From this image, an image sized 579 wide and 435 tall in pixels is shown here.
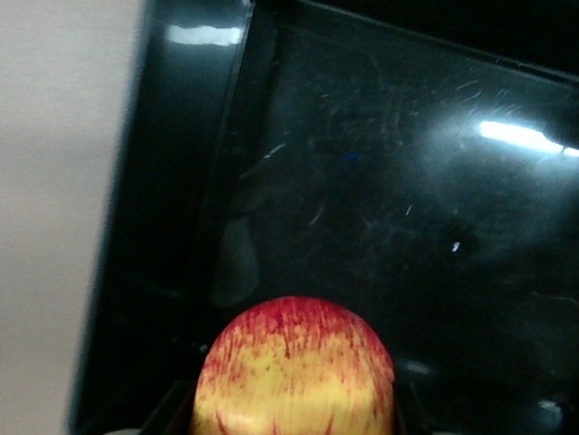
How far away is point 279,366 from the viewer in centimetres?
12.9

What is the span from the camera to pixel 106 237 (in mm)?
196

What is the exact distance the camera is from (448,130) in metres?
0.26

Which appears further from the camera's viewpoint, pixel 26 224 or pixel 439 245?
pixel 26 224

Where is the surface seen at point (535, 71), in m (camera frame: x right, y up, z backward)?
(0.132, 0.078, -0.250)

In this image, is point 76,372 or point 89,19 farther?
point 89,19

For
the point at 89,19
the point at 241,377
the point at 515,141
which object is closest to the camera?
the point at 241,377

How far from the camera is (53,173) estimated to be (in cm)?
30.2

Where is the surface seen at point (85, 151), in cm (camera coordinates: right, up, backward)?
(-12.2, 3.9, -29.7)

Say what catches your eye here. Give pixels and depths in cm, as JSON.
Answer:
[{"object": "box floor", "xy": [443, 223], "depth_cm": 26.8}]

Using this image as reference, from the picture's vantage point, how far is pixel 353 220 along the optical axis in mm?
276

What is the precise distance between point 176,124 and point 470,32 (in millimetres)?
147

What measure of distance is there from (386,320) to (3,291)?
24.8 cm

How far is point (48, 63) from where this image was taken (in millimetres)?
293

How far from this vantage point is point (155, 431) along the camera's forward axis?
0.12m

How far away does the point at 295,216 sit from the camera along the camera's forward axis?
0.28m

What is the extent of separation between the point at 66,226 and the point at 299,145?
155 mm

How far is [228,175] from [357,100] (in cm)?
8.5
